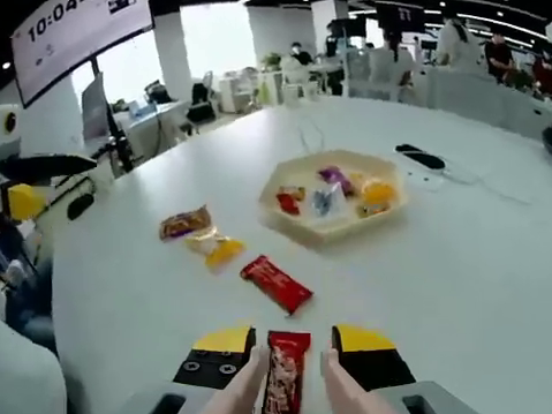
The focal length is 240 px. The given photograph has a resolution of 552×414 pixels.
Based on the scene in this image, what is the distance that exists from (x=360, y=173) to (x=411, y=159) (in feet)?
0.441

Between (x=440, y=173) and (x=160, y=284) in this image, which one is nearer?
(x=160, y=284)

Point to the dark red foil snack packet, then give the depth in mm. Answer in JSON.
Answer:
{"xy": [287, 390], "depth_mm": 141}

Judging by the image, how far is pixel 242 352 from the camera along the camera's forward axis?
0.261ft

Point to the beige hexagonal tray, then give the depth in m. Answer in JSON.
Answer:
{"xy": [325, 236], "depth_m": 0.278}

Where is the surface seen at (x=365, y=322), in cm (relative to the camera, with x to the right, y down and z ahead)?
(8.0, 10.5, 19.3)

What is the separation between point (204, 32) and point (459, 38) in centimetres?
477.8

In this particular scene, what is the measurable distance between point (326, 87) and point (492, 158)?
353.4 cm

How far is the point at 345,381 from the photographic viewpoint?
0.061 m

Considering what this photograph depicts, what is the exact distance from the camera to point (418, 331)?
0.170 meters

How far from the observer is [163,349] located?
0.648 feet

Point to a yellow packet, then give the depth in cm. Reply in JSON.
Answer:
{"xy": [219, 250], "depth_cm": 28.9}

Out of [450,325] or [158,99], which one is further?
[158,99]

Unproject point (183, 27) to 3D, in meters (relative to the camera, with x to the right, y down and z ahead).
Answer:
(-1.991, -3.714, 3.776)

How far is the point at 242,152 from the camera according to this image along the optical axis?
1.909ft

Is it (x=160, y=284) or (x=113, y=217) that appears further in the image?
(x=113, y=217)

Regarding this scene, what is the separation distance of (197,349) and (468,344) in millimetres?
220

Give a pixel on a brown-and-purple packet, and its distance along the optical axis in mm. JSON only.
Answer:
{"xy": [186, 224], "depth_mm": 348}

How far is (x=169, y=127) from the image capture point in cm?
221.9

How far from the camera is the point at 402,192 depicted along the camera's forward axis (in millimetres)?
298

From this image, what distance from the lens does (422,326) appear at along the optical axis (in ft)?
0.563
